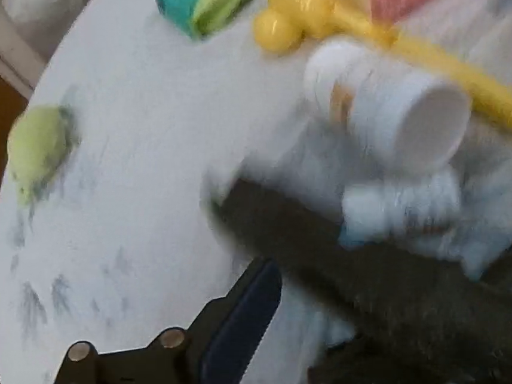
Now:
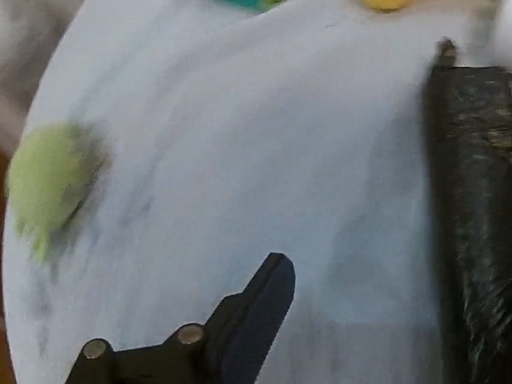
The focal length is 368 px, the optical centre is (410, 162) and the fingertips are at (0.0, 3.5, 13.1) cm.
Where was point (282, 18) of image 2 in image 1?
[201, 55]
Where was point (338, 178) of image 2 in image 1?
[199, 188]
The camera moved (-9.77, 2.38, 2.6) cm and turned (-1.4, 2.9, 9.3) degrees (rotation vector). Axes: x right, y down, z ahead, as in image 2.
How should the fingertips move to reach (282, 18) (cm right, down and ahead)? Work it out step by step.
Match in image 1: (201, 55)
Lens distortion: too large to triangulate
Depth ≈ 19.7 cm
Right of the camera ≈ -7.6 cm
Down from the camera ≈ -8.6 cm
From the fingertips = (right, down, depth) − fingertips = (-7.6, -8.6, 19.7) − (0.0, 3.5, 13.1) = (-7.6, -12.1, 6.6) cm
Would the fingertips close on that exact spot? no
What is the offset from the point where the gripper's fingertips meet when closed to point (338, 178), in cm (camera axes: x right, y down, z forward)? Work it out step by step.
Match in image 1: (199, 188)
Lens distortion: too large to triangulate
Depth ≈ 15.8 cm
Right of the camera = (x − centre x) × depth ÷ focal length = (338 − 410) × 15.8 ÷ 368 = -3.1 cm
Down from the camera = (y − centre y) × depth ÷ focal length = (178 − 162) × 15.8 ÷ 368 = 0.7 cm
From the fingertips = (right, down, depth) − fingertips = (-3.1, 0.7, 15.8) − (0.0, 3.5, 13.1) = (-3.1, -2.8, 2.7) cm
Would the fingertips close on that exact spot? no
